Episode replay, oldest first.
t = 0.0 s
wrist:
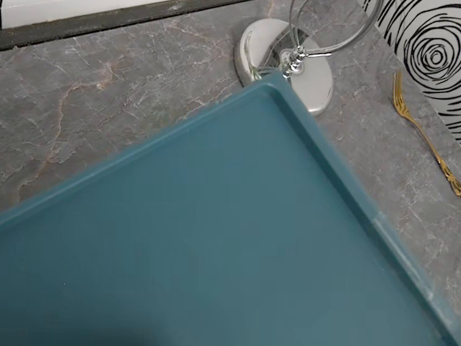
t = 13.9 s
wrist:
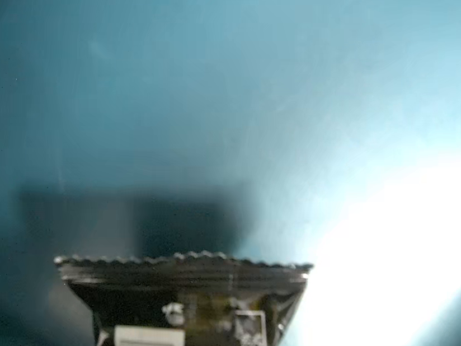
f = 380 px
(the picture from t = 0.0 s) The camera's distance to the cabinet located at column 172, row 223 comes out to 11.6 cm.
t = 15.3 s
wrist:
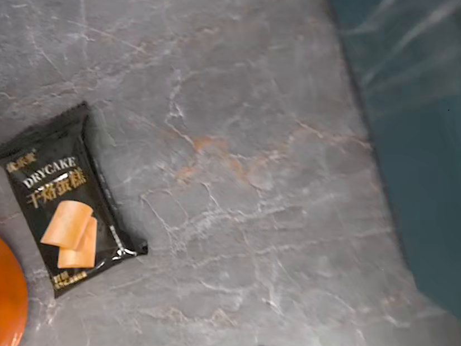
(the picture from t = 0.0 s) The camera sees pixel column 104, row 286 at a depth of 10.0 cm.
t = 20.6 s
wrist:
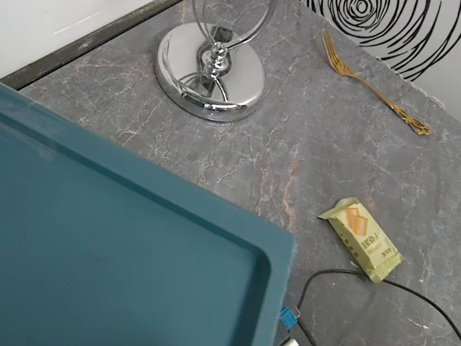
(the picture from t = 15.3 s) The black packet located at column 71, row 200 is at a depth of 17.2 cm.
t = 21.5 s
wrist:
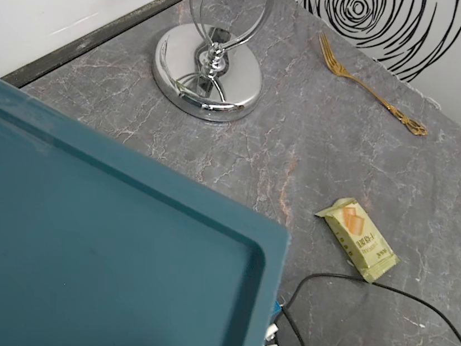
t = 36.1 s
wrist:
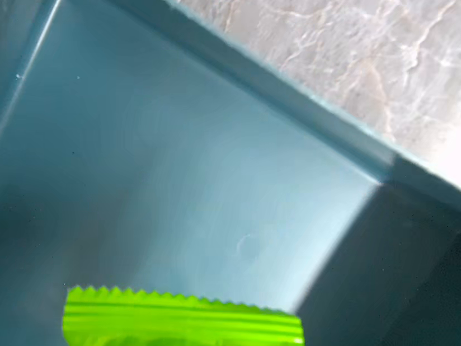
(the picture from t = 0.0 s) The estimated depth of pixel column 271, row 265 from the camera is 12.6 cm.
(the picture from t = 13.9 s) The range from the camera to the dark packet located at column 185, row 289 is 7.3 cm.
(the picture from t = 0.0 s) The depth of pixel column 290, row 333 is 12.0 cm.
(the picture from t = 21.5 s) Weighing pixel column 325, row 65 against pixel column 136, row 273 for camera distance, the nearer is pixel column 136, row 273.
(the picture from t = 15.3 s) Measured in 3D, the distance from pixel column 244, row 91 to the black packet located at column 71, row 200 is 9.8 cm.
